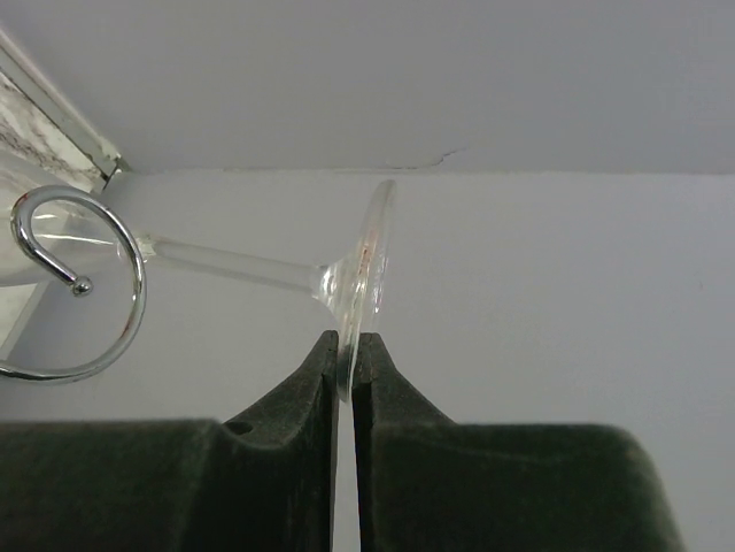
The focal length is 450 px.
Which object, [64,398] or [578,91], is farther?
[64,398]

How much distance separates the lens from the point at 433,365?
397 millimetres

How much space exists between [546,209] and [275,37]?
0.980 ft

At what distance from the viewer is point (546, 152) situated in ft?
1.47

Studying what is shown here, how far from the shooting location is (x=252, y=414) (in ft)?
0.26

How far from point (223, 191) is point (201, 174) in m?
0.05

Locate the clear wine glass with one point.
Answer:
[365, 276]

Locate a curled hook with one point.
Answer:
[80,288]

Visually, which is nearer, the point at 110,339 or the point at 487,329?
the point at 487,329

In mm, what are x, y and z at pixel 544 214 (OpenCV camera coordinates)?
(173, -63, 445)

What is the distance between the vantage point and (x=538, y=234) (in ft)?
1.44

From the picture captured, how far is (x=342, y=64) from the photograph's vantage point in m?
0.40

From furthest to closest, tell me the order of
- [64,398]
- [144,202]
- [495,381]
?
[144,202]
[64,398]
[495,381]

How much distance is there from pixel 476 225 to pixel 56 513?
0.45 metres

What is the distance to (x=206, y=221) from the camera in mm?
526

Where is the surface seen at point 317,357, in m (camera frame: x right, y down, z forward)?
(-0.013, 0.020, 0.114)

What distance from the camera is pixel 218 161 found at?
54.7cm

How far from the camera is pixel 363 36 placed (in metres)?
0.37

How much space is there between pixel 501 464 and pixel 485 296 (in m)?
0.40
